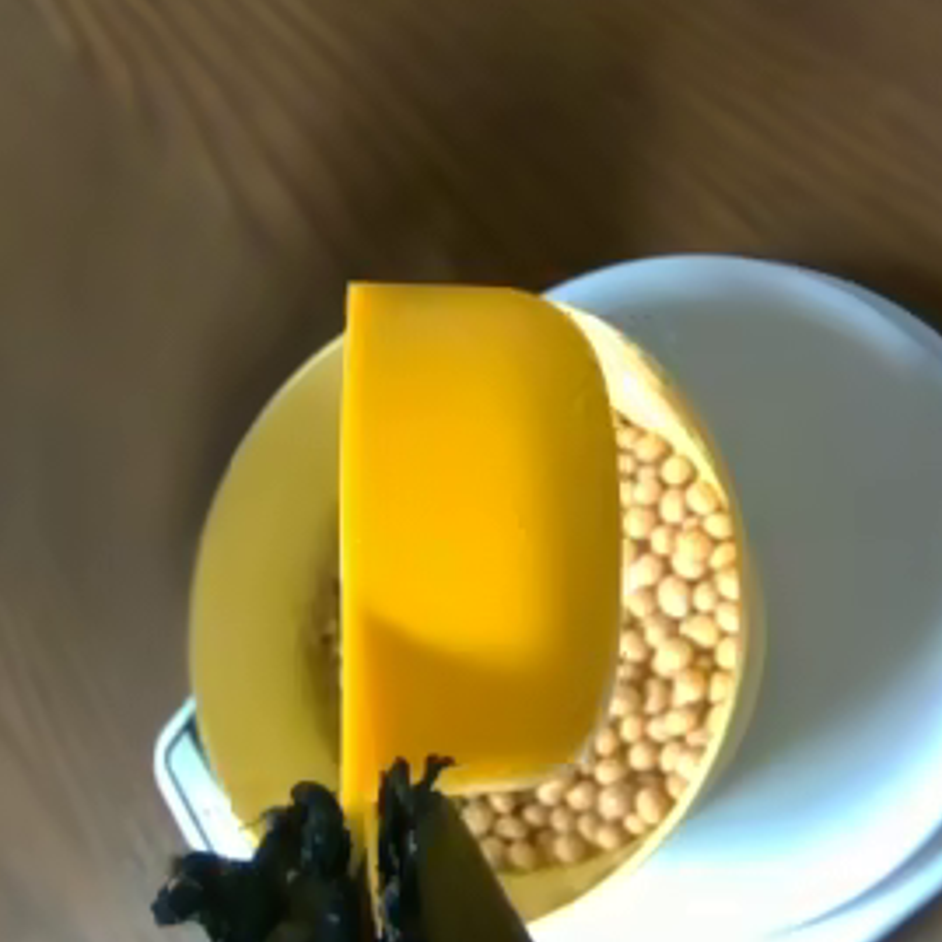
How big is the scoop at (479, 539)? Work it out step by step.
Actual size ≈ 5.6 cm
Edge pixels: (477, 787), (482, 290)
Apparent size = √((482 - 477)² + (787 - 290)²) = 497 px
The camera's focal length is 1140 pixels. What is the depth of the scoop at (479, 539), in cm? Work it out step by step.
Distance = focal length · actual size / apparent size = 1140 · 5.6 / 497 = 12.8 cm
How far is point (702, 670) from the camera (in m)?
0.201
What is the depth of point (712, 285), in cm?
23.5
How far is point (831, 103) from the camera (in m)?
0.268
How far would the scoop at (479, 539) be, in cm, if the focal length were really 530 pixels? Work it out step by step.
Distance = focal length · actual size / apparent size = 530 · 5.6 / 497 = 6.0 cm
